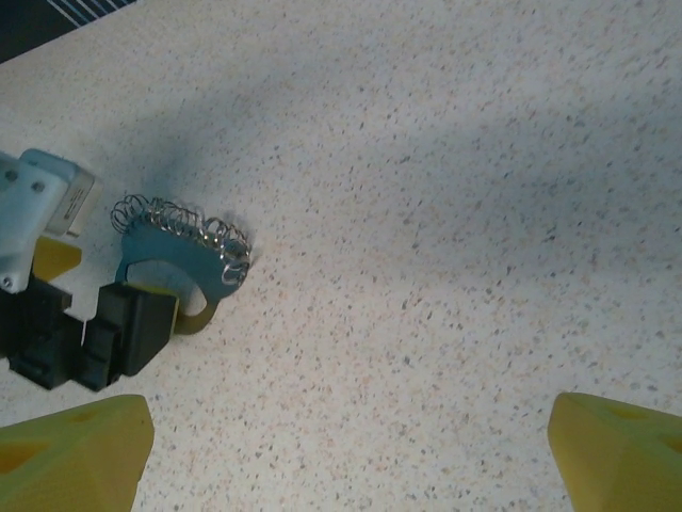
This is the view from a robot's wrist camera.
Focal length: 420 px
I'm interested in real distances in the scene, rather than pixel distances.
> Say how far pixel x=396, y=275 is from pixel x=339, y=469. A rough figure will do.
It comes to 115mm.
> How far from pixel x=53, y=458 is pixel x=304, y=413? A rough figure will do.
Looks like 197mm.
> From the camera's viewpoint, is pixel x=53, y=458 closer in than pixel x=304, y=413? Return a boolean.
true
> How long would a straight line from pixel x=568, y=222 to pixel x=206, y=335 be? A rough figure will do.
Looks like 244mm.
> How far does the camera sit from pixel x=339, y=469? A rough figure will do.
Roughly 232mm.
> What's the z-distance of pixel x=568, y=222 from the camera? A rough figure will do.
220mm, roughly.
> Need depth of pixel x=396, y=275 from the camera. A rough figure will do.
That's 253mm.
